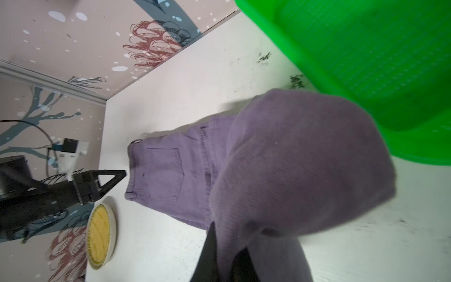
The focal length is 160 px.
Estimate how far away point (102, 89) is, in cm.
73.2
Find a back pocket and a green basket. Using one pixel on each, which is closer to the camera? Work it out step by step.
Back pocket: at (163, 178), depth ~ 40.4 cm
Green basket: at (370, 50), depth ~ 22.7 cm
Compare the depths: 22.7 < 40.4
Closer: green basket
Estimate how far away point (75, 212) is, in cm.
66.5
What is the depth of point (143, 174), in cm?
45.3
